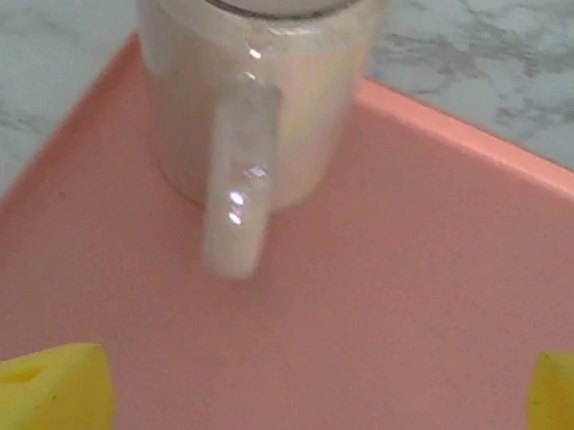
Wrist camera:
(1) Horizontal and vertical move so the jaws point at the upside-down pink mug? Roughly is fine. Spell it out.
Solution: Left two centimetres / up three centimetres
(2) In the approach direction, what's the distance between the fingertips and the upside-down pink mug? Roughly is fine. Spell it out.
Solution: Eleven centimetres
